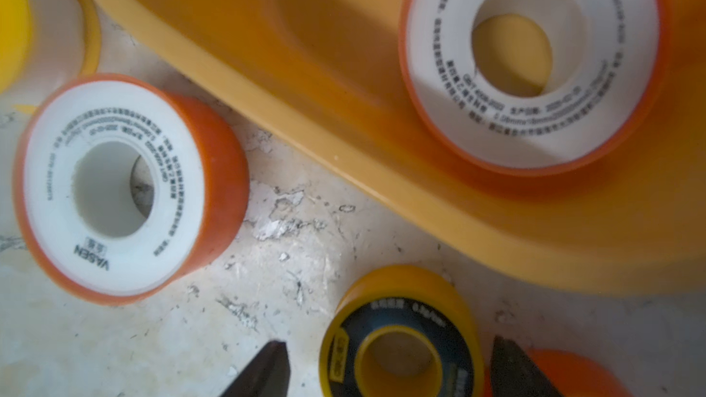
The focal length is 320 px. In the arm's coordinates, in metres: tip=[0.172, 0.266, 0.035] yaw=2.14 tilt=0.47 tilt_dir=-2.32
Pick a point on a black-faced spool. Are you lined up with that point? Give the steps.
Black-faced spool: at (404, 377)
Where the gripper would land: (383, 345)
Error right in the picture ≈ 0.006 m
Error up in the picture ≈ -0.018 m
Picture right, in the arm's axes = (cos(yaw), sin(yaw)) = (cos(2.14), sin(2.14)) = (-0.539, 0.842)
Picture up, in the arm's axes = (-sin(yaw), cos(yaw)) = (-0.842, -0.539)
Move = error right × picture right + error up × picture up = 0.006 × (-0.539, 0.842) + (-0.018) × (-0.842, -0.539) = (0.012, 0.015) m
New position = tip + move = (0.172, 0.266) + (0.012, 0.015) = (0.184, 0.281) m
Distance to move = √(0.012² + 0.015²) = 0.019 m
Lined up (within 0.02 m)? 0.019 < 0.02, so yes
